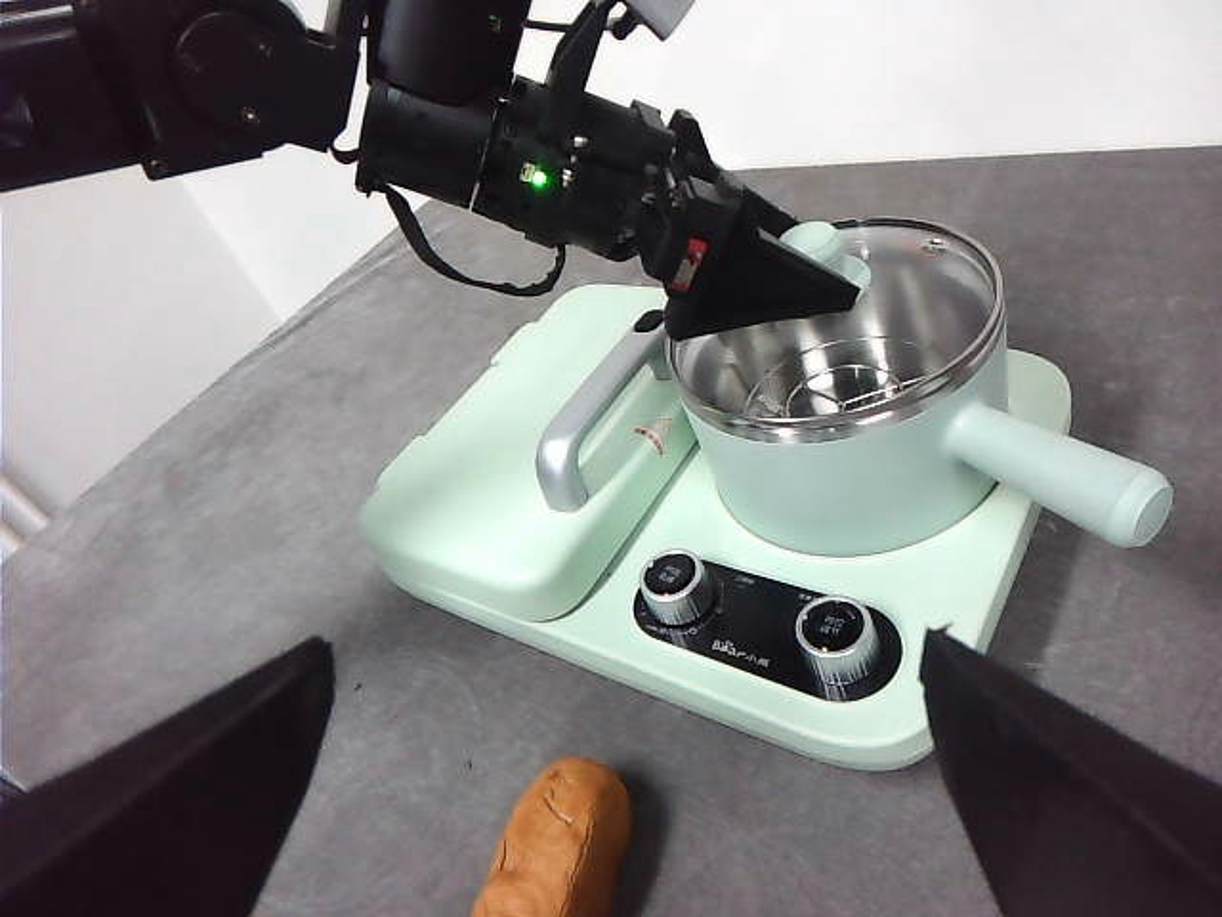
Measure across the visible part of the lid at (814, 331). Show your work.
Real size ≈ 15.2 cm
Edges: (671, 344), (1002, 315)
Apparent size = √((1002 - 671)² + (344 - 315)²) = 332 px
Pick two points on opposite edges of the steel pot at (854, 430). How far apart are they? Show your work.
Real size ≈ 15.7 cm
Edges: (913, 221), (924, 538)
Apparent size = √((924 - 913)² + (538 - 221)²) = 317 px
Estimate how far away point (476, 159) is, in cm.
33.2
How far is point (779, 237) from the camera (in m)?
0.392
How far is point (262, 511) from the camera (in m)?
0.721
